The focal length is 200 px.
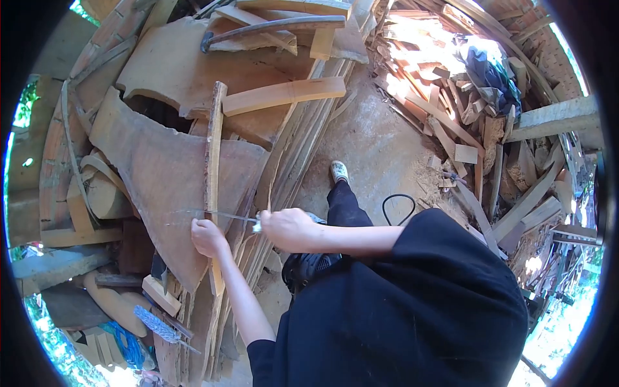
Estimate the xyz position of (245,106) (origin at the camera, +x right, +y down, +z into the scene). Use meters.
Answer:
(-0.142, -0.209, 0.402)

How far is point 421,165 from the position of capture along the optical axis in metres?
1.28

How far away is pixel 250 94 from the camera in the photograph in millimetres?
396

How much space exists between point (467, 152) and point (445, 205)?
46.1 cm

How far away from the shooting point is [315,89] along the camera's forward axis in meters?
0.41

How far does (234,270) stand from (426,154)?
1.48 metres

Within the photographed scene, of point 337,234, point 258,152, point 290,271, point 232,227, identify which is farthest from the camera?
point 232,227

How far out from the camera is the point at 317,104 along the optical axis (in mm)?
757

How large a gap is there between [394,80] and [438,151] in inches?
25.63

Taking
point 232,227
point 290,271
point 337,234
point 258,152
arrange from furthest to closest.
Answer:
point 232,227, point 258,152, point 290,271, point 337,234

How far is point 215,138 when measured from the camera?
0.40 metres

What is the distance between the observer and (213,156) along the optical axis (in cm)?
40.3

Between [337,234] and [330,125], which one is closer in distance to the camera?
[337,234]

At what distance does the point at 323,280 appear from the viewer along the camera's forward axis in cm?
30.0

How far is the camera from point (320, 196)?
1289mm

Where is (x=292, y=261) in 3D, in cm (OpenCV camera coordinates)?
(-3.1, 13.1, 39.2)

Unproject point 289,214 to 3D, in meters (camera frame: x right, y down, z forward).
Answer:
(-0.028, 0.026, 0.317)

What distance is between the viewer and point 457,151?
114.7 centimetres

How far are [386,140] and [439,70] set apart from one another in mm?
769

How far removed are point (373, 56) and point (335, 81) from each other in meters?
1.36

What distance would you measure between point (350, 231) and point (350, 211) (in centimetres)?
41.2

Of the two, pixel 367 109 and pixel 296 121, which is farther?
pixel 367 109

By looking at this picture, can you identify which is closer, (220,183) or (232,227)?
(220,183)
